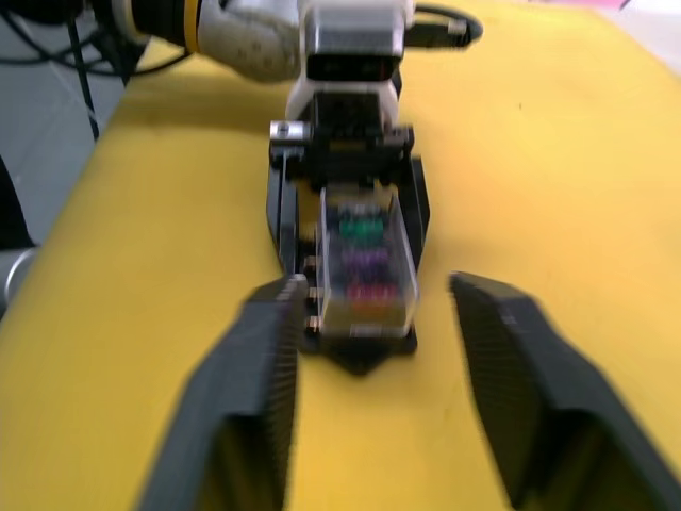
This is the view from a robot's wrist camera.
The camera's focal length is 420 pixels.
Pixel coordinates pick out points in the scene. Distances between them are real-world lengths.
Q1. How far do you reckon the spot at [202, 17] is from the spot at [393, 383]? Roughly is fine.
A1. About 22 centimeters apart.

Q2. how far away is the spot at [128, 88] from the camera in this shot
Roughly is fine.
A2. 30 centimeters.

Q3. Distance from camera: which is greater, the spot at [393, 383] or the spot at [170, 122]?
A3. The spot at [170, 122] is the more distant one.

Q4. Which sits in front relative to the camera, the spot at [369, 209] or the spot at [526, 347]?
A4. The spot at [526, 347] sits closer.

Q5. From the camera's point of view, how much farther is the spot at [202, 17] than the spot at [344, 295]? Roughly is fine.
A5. The spot at [202, 17] is farther by 8 centimeters.

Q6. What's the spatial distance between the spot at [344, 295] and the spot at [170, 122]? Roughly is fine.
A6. I get 20 centimeters.

